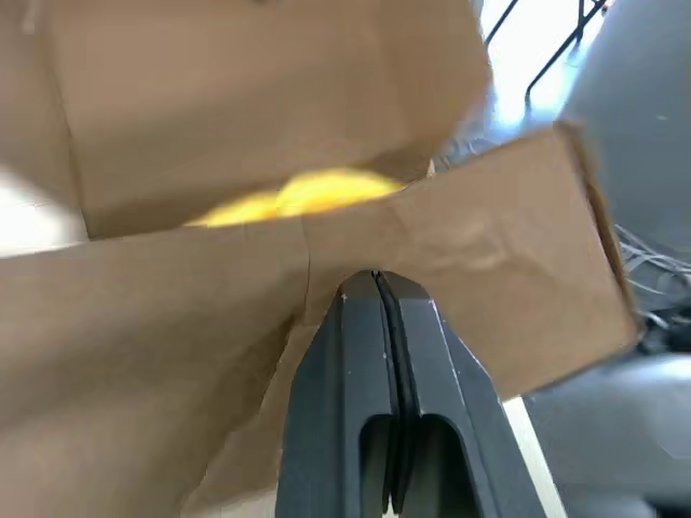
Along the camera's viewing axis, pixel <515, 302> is 11.2 cm out.
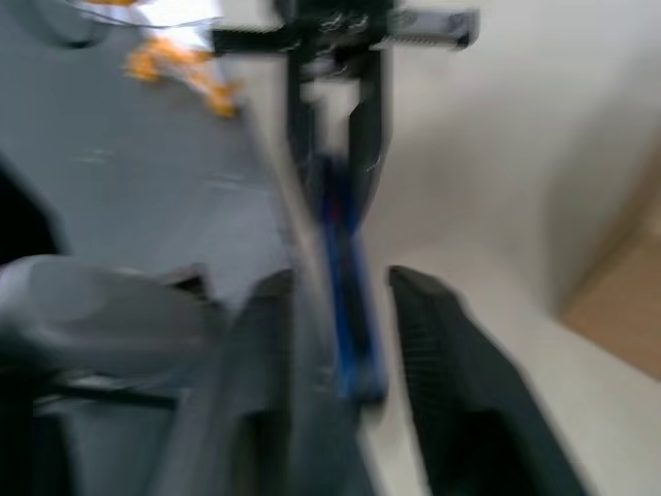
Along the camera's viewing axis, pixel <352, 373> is 13.4 cm out.
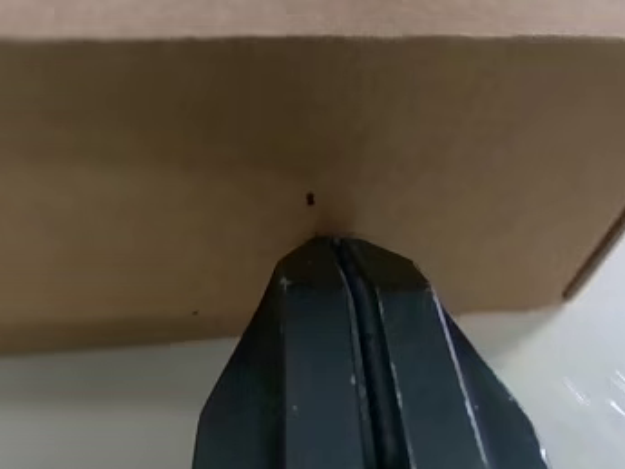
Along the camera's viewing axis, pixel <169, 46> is 6.7 cm out.
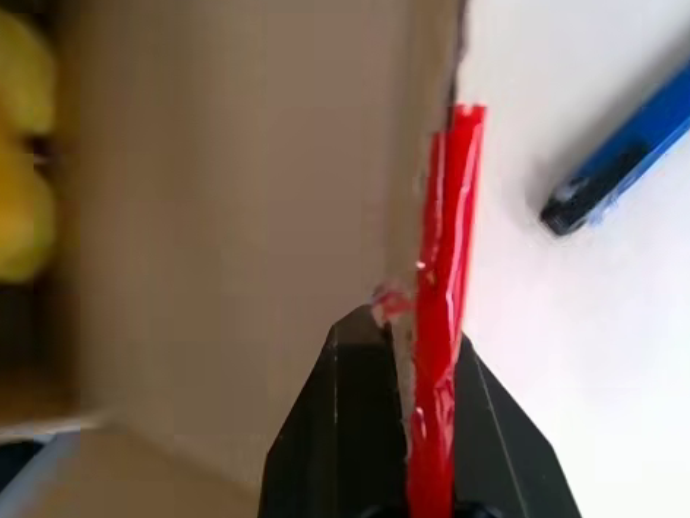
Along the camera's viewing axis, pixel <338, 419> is 6.5 cm out.
